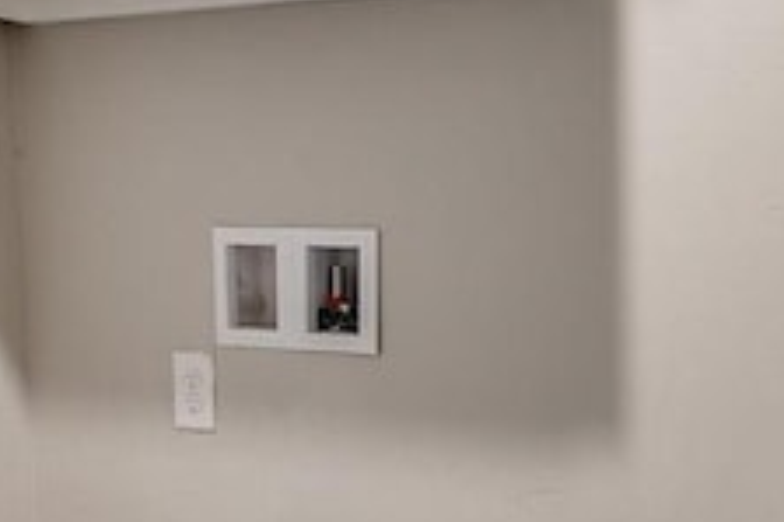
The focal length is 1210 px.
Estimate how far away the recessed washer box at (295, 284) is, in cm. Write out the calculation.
Edges: (214, 292), (380, 292)
True size ≈ 24.8 cm
Size in the image = 380 − 214 = 166 px
Distance = focal length × true size ÷ size in the image = 1210 × 24.8 ÷ 166 = 180.8 cm
